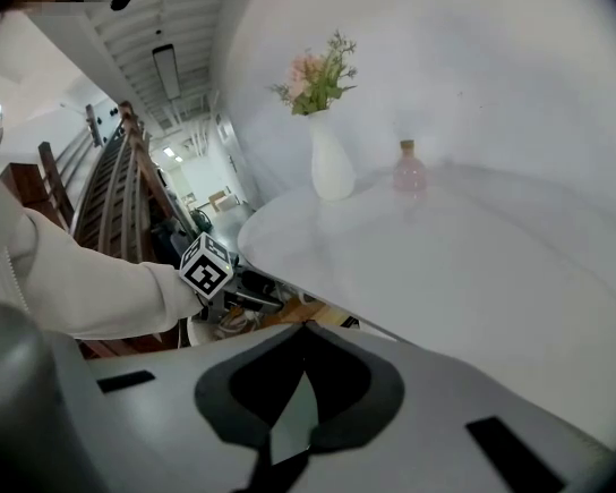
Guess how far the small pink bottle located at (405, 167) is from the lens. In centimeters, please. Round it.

roughly 33 cm

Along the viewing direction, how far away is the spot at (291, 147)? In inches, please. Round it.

roughly 45 in

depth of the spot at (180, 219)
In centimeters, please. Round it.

roughly 200 cm

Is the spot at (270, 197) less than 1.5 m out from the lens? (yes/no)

no

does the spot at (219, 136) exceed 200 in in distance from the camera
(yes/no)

no

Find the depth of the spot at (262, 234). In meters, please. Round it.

roughly 0.37 m

